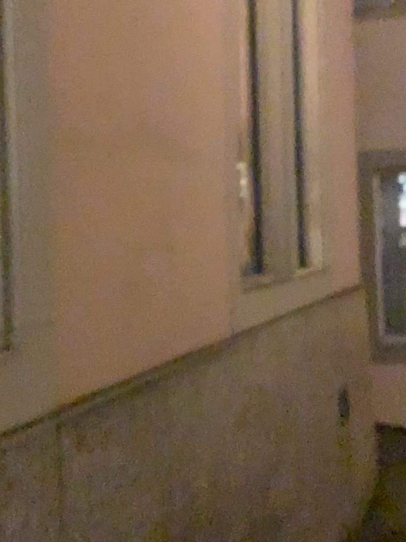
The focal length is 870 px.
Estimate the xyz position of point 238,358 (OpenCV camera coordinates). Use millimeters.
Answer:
(123, 300, 3025)

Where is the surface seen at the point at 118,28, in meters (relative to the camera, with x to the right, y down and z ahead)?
(-0.21, -0.60, 2.12)

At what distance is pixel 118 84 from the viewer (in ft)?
6.93

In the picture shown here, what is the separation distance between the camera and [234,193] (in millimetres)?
3176

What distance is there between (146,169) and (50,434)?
854 mm

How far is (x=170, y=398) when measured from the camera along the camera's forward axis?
2358 mm

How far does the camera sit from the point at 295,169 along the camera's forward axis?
14.0ft

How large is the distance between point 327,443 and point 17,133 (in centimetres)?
357

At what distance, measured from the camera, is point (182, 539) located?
2377 millimetres

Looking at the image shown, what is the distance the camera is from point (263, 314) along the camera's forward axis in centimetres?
344

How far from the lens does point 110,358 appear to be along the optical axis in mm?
2024

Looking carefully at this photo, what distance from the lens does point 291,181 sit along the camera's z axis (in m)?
4.16

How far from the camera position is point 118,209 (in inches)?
82.6

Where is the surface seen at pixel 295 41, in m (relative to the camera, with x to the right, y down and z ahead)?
(0.46, -1.14, 4.29)
